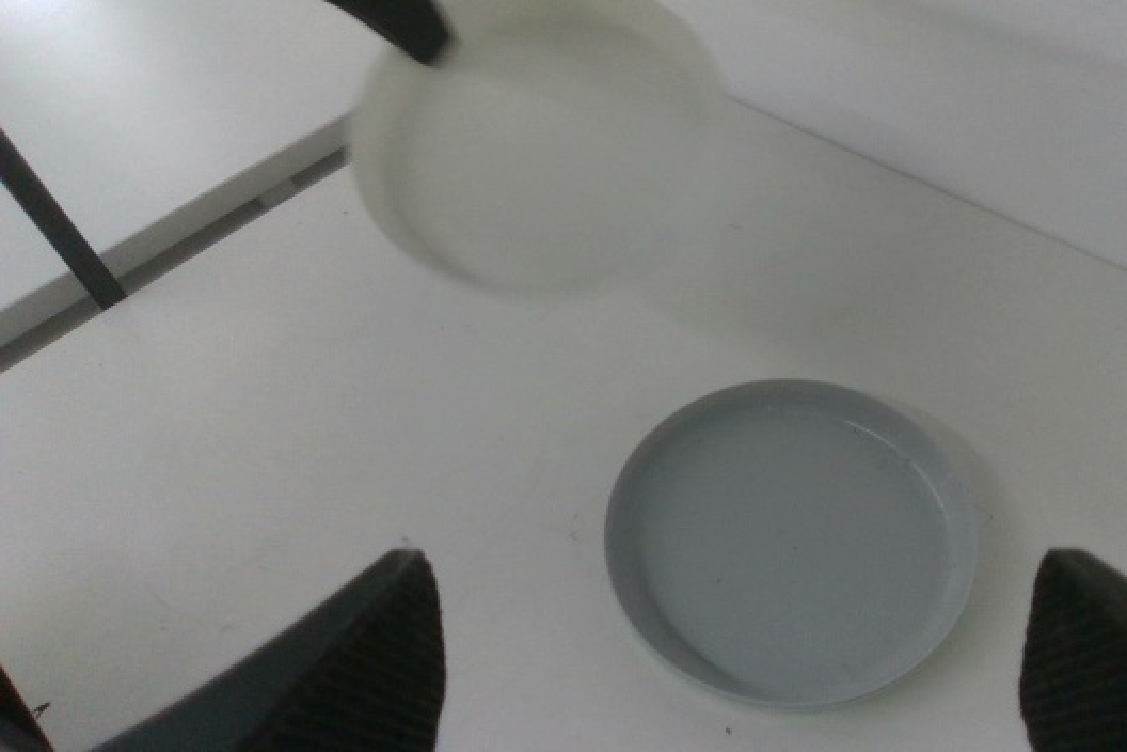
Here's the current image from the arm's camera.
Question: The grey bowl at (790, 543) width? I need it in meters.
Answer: 0.180m

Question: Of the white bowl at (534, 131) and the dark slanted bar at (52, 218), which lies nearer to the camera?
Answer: the white bowl

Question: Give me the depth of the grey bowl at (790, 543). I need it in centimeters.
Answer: 48.9cm

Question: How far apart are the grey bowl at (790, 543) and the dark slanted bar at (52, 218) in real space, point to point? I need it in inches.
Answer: 19.1in

